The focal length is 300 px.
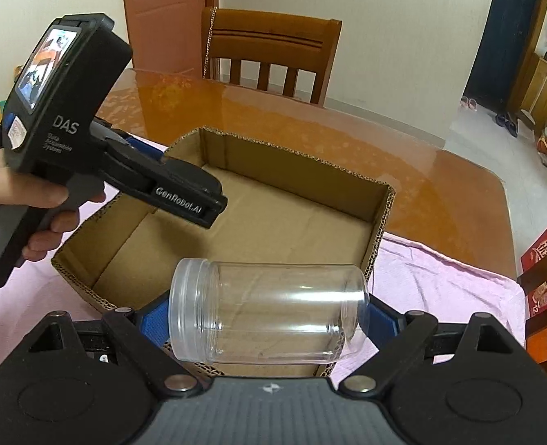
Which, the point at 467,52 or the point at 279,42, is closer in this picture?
the point at 279,42

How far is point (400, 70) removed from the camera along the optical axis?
1676 millimetres

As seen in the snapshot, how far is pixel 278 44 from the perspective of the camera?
28.11 inches

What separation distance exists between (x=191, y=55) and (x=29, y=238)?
216.6cm

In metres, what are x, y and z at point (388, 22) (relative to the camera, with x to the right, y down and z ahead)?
(0.712, -1.228, 1.481)

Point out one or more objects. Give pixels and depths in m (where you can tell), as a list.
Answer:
- clear plastic jar (269,312)
- pink cloth (445,271): 0.327 m
- table (431,206): 0.404 m

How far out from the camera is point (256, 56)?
0.755m

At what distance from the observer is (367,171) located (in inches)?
17.44

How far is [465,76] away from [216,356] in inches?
82.32

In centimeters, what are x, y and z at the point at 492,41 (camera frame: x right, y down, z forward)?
(254.7, -209.5, 235.7)

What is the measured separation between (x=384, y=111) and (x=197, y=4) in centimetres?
153.0

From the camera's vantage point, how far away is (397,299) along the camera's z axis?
11.95 inches

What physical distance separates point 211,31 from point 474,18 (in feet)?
5.181

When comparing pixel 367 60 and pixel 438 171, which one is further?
pixel 367 60

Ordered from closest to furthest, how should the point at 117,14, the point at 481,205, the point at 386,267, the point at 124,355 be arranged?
1. the point at 124,355
2. the point at 386,267
3. the point at 481,205
4. the point at 117,14

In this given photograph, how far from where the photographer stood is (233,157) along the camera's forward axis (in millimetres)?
385

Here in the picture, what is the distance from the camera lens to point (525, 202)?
1.612 m

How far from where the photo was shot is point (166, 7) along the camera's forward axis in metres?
1.457
